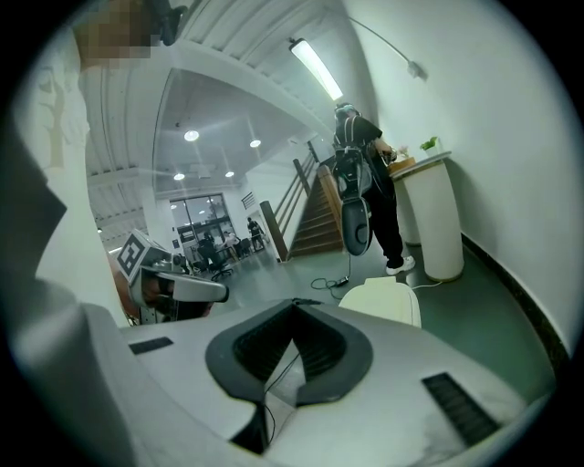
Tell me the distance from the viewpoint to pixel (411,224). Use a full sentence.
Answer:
Seen from the camera, pixel (411,224) lies at a depth of 1.19 metres.
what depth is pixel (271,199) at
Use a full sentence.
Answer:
The depth of pixel (271,199) is 3.25 metres.
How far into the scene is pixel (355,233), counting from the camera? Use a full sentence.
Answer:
Pixel (355,233) has a depth from the camera of 1.14 metres.
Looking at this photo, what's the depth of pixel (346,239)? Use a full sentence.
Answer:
From the lens, pixel (346,239) is about 1.19 metres away.
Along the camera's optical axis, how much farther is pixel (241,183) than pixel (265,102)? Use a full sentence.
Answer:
Compared with pixel (265,102), pixel (241,183) is farther from the lens by 3.10 metres.
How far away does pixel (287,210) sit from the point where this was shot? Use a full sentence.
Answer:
Relative to the camera, pixel (287,210) sits at a depth of 3.56 metres.
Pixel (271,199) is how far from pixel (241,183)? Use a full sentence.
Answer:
Pixel (271,199) lies at a distance from pixel (241,183) of about 4.66 metres.
